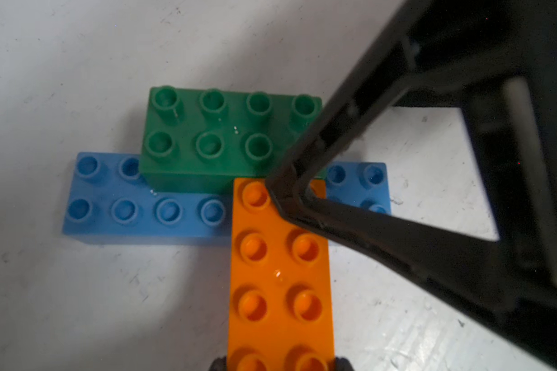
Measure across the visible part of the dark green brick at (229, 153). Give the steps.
Actual span ≈ 3.4 cm
Opposite edges: (227, 193), (233, 92)
Apparent span = √((233 − 227)² + (193 − 92)²) = 101 px
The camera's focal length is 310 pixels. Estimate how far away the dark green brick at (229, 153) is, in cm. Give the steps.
Distance from the camera = focal length × actual span / apparent span = 310 × 3.4 / 101 = 10.4 cm
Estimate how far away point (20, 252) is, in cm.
12.7
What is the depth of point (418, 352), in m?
0.131
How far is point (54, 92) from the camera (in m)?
0.146
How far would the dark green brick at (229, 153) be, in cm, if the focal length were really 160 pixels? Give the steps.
Distance from the camera = focal length × actual span / apparent span = 160 × 3.4 / 101 = 5.4 cm
